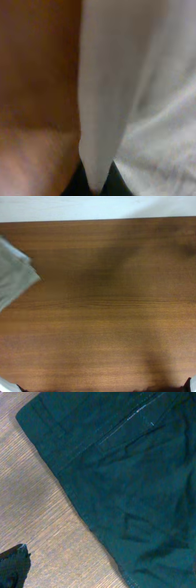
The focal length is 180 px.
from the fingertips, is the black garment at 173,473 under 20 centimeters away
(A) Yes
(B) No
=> (A) Yes
